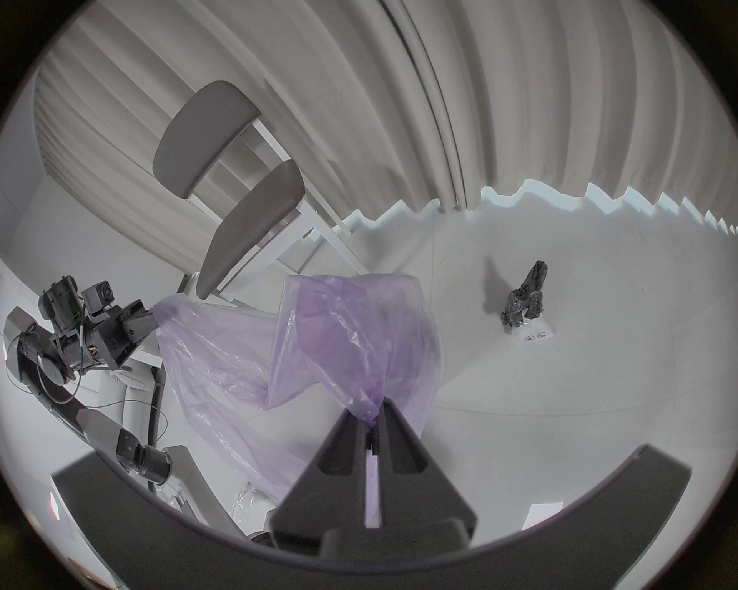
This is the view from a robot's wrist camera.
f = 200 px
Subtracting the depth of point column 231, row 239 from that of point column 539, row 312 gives -9.0 cm.
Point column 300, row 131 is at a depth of 59.0 cm.
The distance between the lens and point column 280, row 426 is 63.0 cm.
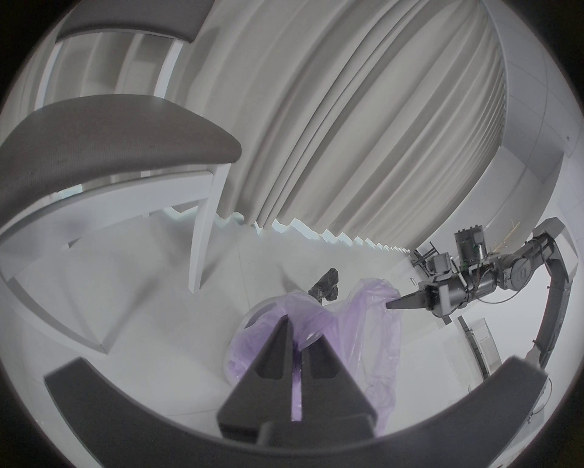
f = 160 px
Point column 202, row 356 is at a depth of 31.5 cm.
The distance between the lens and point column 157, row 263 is 41.3 cm.
